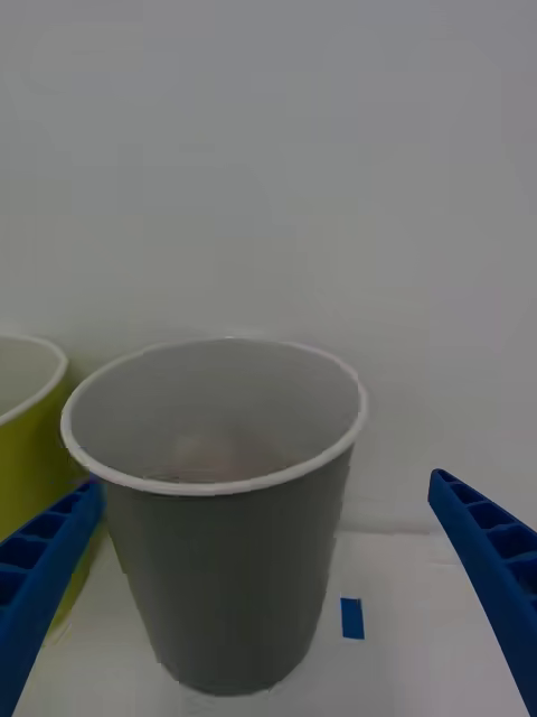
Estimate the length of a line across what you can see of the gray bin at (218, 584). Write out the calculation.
Real size ≈ 26.6 cm
Edges: (158, 659), (230, 340)
Size in the image = √((230 − 158)² + (659 − 340)²) = 327 px
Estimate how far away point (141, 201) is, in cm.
34.8
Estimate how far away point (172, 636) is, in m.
0.308
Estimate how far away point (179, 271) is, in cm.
36.5
